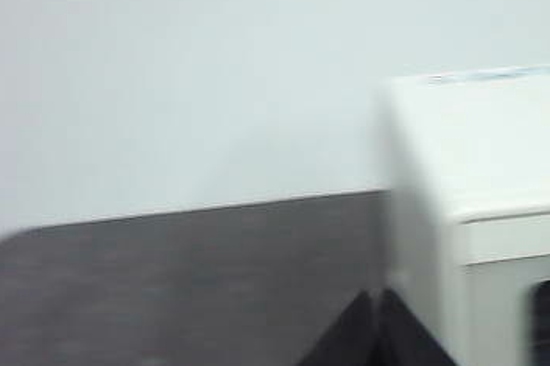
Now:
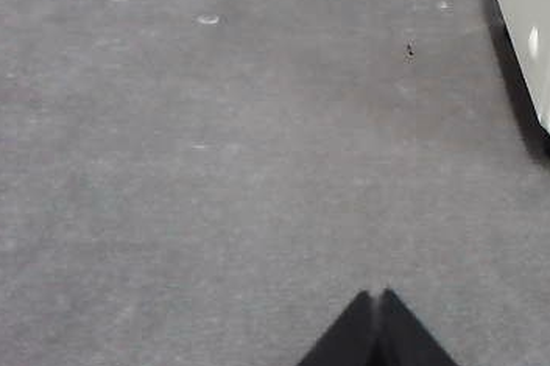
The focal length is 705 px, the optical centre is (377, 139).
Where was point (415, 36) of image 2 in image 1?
hidden
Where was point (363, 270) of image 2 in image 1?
out of view
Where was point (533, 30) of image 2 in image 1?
out of view
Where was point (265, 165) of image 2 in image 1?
out of view
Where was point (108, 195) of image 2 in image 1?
out of view
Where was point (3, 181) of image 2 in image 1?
out of view
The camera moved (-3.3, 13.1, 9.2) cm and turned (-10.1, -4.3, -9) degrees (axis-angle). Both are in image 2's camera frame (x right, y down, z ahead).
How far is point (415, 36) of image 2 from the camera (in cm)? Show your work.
In image 1: hidden, so can't triangulate
Depth by eye ≈ 49.4 cm
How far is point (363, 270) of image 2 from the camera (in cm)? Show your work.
In image 1: out of view, so can't triangulate
Depth by eye ≈ 29.8 cm
